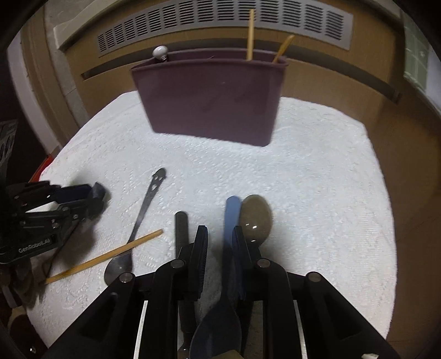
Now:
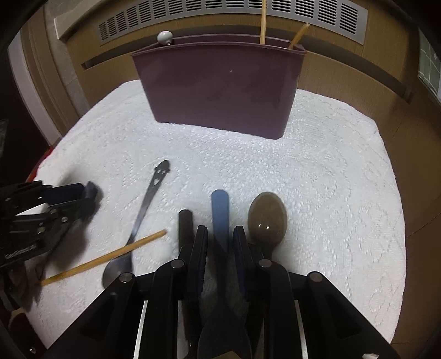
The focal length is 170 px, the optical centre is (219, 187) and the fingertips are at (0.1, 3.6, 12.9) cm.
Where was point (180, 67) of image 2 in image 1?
[174, 82]
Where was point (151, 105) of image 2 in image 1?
[148, 116]
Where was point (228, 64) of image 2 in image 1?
[218, 79]
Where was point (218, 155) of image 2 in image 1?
[209, 162]
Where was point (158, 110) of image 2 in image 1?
[155, 121]
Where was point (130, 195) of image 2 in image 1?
[130, 200]
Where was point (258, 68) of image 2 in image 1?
[245, 81]
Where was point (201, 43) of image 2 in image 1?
[193, 60]
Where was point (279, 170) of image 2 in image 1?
[266, 175]
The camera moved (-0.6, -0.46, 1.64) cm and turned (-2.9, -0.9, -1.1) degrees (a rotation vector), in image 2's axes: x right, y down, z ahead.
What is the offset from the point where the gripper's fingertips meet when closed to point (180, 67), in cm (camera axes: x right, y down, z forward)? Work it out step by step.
In image 1: (174, 82)
Lens distortion: too large to triangulate
Estimated depth ~ 13.7 cm
Right of the camera ~ -4.0 cm
Down from the camera ~ -12.1 cm
Offset = (right, down, depth) - fingertips = (-4.0, -12.1, 13.7) - (0.1, 3.6, 12.9) = (-4.1, -15.7, 0.8) cm
Would closing now pinch that exact spot? no
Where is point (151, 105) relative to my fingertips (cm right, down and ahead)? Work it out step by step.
In image 1: (148, 116)
Lens distortion: too large to triangulate
Estimated depth ~ 19.2 cm
Right of the camera ~ -9.0 cm
Down from the camera ~ -10.8 cm
Offset = (right, down, depth) - fingertips = (-9.0, -10.8, 19.2) - (0.1, 3.6, 12.9) = (-9.1, -14.4, 6.3) cm
Would closing now pinch that exact spot? no
